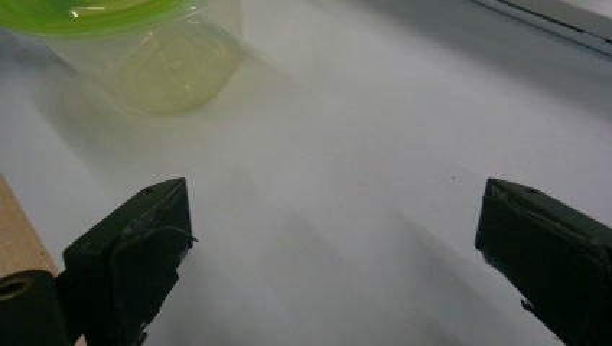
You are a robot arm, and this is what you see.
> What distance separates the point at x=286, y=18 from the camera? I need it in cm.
19.2 cm
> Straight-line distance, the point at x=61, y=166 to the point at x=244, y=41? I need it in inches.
4.6 in
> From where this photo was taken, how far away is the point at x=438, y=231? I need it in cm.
12.2 cm
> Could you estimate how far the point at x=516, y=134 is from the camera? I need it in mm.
140 mm
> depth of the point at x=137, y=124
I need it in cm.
16.1 cm
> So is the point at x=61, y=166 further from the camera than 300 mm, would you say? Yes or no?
No
